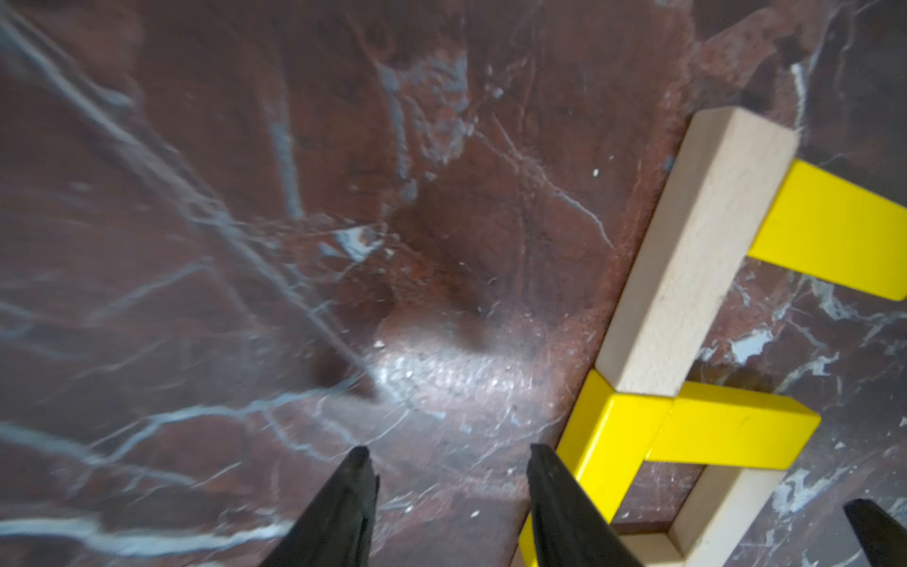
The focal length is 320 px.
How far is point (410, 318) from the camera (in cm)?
10.5
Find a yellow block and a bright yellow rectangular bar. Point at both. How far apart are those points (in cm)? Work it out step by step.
Yellow block: pixel (814, 219), depth ≈ 10.6 cm
Bright yellow rectangular bar: pixel (615, 422), depth ≈ 11.9 cm
Offset across the image ≈ 9.1 cm
Depth offset = 11.9 - 10.6 = 1.3 cm
Distance = √(offset across the image² + depth offset²) = √(9.1² + 1.3²) = 9.2 cm
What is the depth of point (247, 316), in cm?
9.5
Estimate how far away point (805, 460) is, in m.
0.18
